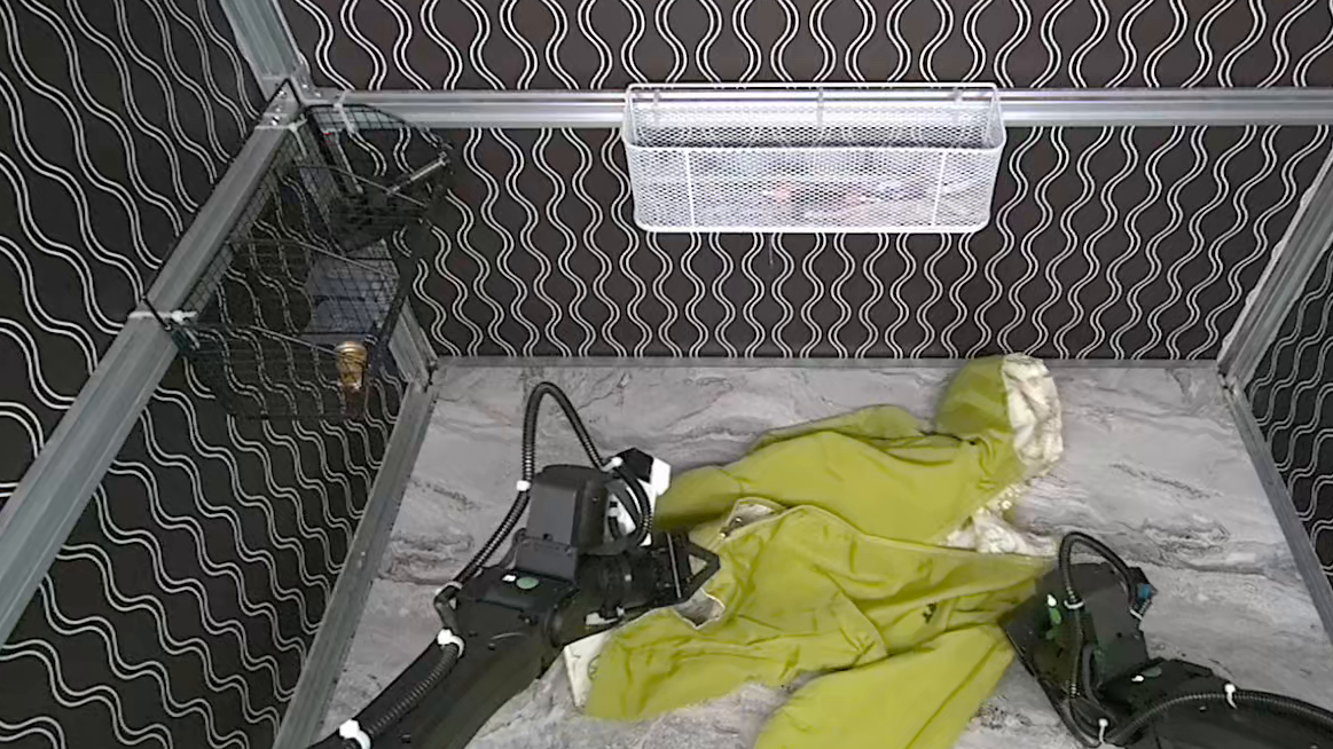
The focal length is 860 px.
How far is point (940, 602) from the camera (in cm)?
93.9
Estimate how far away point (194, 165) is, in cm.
79.9
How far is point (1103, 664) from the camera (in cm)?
71.6
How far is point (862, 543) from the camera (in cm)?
101.1
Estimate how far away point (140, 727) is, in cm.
72.7
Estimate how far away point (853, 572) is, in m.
0.980
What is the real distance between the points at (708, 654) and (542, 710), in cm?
18.4
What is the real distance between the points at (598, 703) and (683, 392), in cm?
45.7
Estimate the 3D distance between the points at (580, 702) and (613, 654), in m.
0.059
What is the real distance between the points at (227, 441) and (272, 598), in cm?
18.3
